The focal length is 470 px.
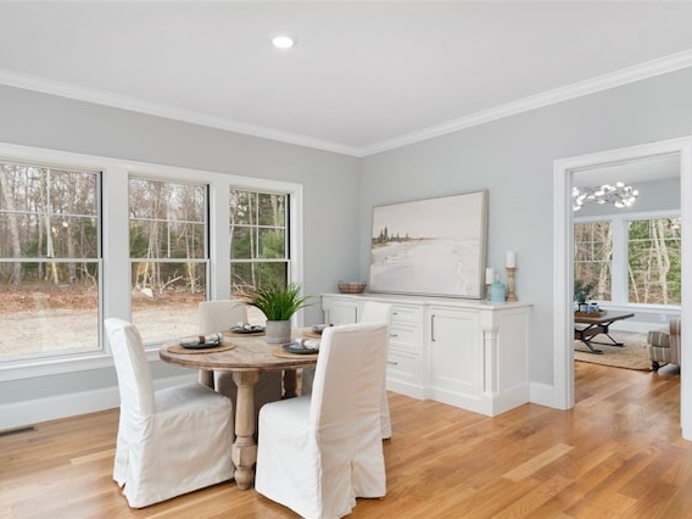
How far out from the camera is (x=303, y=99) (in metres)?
4.15

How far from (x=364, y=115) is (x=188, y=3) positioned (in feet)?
7.35

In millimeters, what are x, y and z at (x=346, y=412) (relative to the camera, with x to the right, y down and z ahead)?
(4, 791, 2448)

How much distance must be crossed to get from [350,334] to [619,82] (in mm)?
3042

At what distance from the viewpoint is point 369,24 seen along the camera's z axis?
9.33ft

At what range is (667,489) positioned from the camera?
2.60 m

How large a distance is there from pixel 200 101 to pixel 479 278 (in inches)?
120

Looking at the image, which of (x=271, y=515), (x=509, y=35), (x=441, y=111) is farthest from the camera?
(x=441, y=111)

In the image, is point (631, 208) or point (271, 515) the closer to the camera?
point (271, 515)

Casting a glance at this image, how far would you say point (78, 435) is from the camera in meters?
3.50

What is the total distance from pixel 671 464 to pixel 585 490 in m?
0.77

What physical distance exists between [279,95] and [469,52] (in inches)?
64.9

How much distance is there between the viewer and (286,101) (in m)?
4.22

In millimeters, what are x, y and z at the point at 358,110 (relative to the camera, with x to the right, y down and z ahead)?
(122, -1405, 4451)

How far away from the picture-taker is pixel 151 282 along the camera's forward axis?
14.6 ft

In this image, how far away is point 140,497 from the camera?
244 cm

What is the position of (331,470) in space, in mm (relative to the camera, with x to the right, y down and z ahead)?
(-68, 1049, 2350)

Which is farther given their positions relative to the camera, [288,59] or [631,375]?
[631,375]

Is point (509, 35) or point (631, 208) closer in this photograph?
point (509, 35)

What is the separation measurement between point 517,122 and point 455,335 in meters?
2.05

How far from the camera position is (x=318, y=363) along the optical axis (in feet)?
7.66

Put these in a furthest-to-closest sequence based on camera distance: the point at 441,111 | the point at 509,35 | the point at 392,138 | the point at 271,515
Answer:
the point at 392,138 → the point at 441,111 → the point at 509,35 → the point at 271,515

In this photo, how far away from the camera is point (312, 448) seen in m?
2.30
